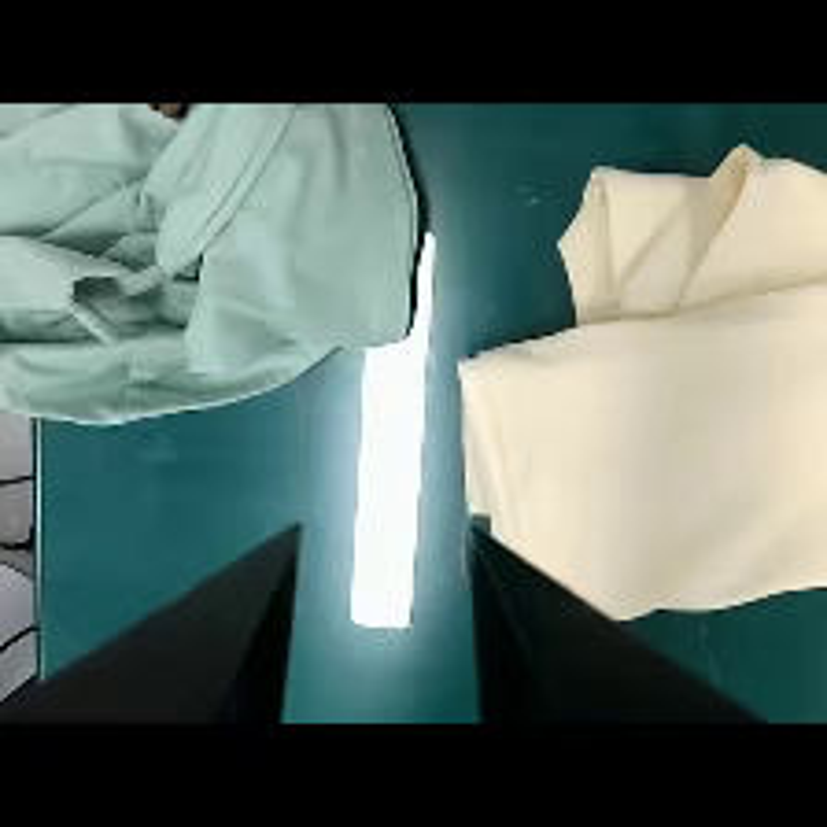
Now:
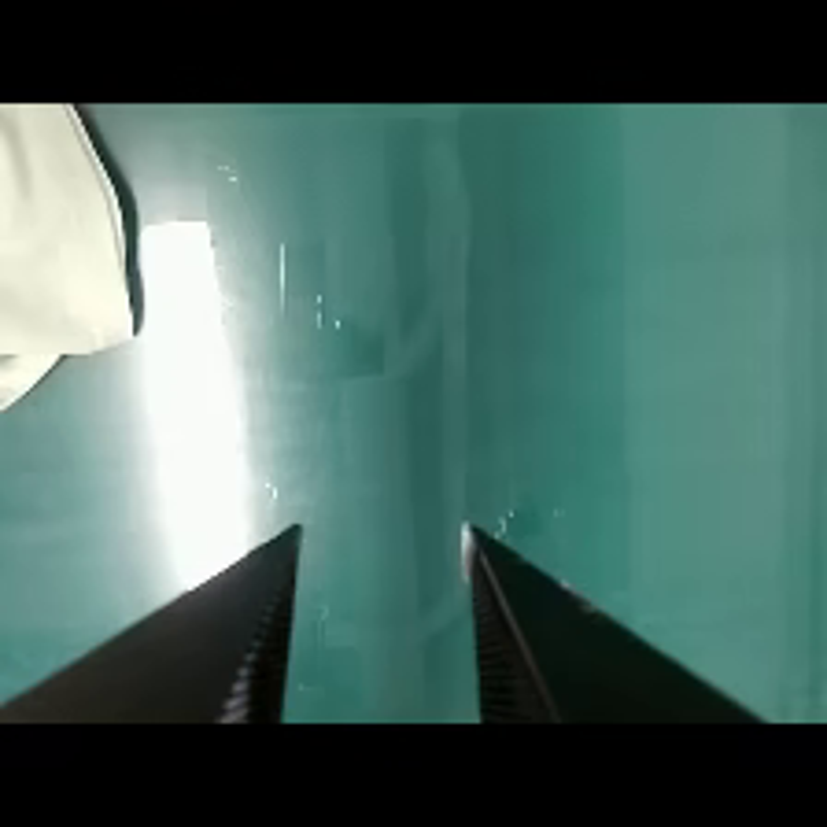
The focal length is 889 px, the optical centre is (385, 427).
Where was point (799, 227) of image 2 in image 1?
out of view
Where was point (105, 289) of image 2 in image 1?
[390, 287]
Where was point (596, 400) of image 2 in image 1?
out of view
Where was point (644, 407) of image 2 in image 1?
out of view
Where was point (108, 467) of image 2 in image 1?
[360, 455]
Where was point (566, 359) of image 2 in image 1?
out of view
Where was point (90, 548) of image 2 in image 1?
[328, 528]
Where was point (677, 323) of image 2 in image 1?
out of view
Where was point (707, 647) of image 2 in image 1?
out of view
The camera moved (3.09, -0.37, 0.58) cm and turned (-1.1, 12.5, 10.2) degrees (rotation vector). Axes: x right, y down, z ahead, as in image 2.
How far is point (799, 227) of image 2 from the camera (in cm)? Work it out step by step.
Same point in image 1: out of view, so can't triangulate
Depth by eye: about 50.2 cm
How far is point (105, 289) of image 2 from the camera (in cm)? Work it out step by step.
Same point in image 1: (390, 287)
Lens distortion: small
With the camera's turn undone = (390, 287) rotated by (1.1, -12.5, -10.2) degrees = (166, 285)
Shift in x = 166 - 105 = 61 px
Pixels from centre = 166 - 385 = -219 px
Depth = (focal length * move right - pixels from centre * move ahead) / shift = (889 * 3.09 - (-219) * 0.58) / 61 = (2747.01 - (-127.02)) / 61 = 2874.03 / 61 = 47.1 cm
